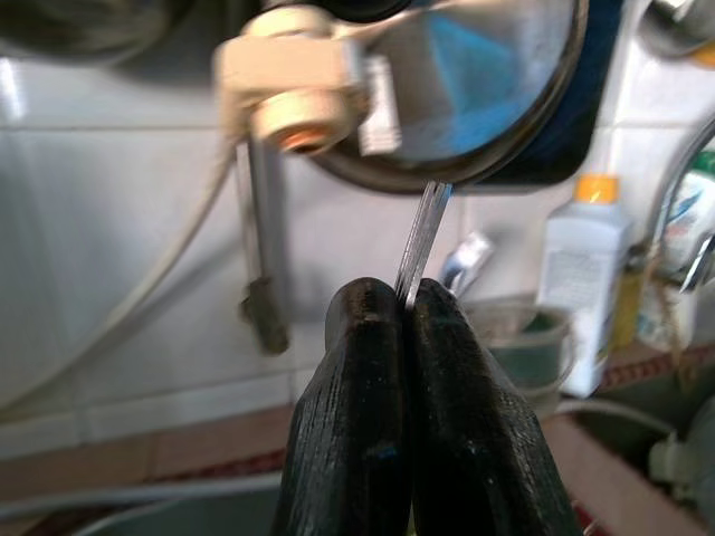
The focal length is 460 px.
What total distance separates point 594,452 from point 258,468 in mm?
293

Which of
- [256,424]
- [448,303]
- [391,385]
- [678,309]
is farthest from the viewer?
[678,309]

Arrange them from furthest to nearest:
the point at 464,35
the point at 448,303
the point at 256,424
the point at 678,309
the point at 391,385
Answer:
the point at 678,309 → the point at 256,424 → the point at 464,35 → the point at 448,303 → the point at 391,385

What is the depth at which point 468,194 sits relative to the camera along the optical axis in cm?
45.6

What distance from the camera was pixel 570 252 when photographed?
0.44 meters

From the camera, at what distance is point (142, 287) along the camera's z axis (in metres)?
0.34

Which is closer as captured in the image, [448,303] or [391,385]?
[391,385]

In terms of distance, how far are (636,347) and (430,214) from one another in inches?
23.34

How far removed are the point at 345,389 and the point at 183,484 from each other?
0.36m

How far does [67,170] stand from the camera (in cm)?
33.0

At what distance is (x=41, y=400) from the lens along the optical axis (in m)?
0.37

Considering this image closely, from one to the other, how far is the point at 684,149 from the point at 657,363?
26.0cm

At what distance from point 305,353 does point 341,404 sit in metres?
0.39

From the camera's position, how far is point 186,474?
0.37 meters

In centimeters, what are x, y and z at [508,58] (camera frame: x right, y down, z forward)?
(10.8, -15.1, 32.9)

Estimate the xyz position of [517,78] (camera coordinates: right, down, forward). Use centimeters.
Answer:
(11.7, -13.9, 33.4)

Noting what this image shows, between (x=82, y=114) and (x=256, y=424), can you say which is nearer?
(x=82, y=114)

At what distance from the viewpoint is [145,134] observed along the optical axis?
340 mm

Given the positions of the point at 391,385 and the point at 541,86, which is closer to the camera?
the point at 391,385

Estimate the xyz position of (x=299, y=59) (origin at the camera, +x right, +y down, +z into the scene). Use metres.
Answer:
(-0.024, -0.081, 0.177)

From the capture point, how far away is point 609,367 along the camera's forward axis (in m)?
0.52

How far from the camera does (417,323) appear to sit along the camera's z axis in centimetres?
8.0

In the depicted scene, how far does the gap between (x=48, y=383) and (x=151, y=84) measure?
0.837ft
